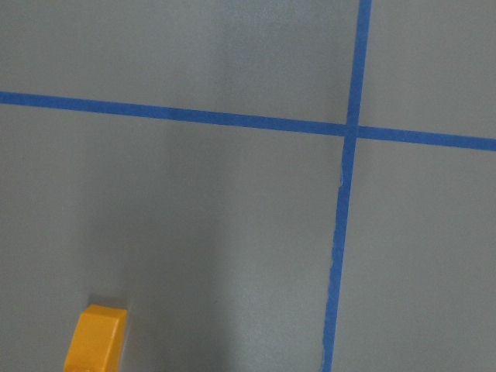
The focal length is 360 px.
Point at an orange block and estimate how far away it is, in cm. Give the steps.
Location: (95, 349)
Edges: (73, 337), (122, 345)
Size in the image = √((122 − 73)² + (345 − 337)²) = 50 px
Physical size ≈ 4.0 cm
Distance from the camera = focal length × physical size / size in the image = 360 × 4.0 / 50 = 28.8 cm
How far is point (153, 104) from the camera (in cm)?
29.4
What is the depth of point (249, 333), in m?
0.30
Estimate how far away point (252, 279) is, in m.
0.30
